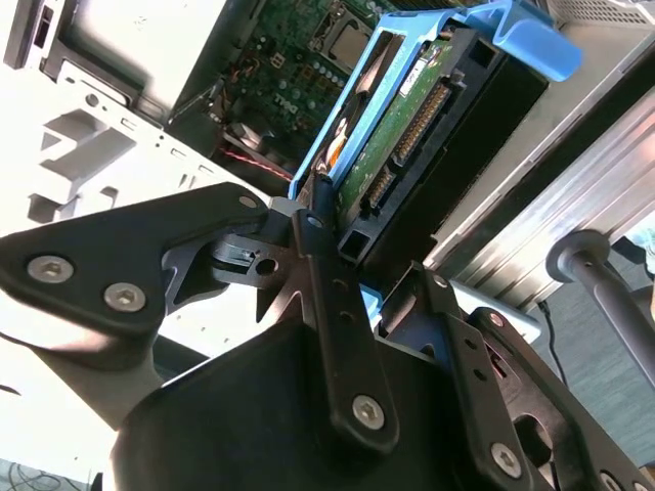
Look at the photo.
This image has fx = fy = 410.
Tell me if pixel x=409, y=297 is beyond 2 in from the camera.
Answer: Yep
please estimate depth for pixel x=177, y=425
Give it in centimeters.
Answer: 5.8 cm
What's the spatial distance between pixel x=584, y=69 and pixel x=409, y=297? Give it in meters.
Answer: 0.304 m
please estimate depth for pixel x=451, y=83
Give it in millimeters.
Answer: 107 mm
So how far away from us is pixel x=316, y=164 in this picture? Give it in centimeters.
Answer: 19.4 cm
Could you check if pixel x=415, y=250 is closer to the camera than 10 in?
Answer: Yep
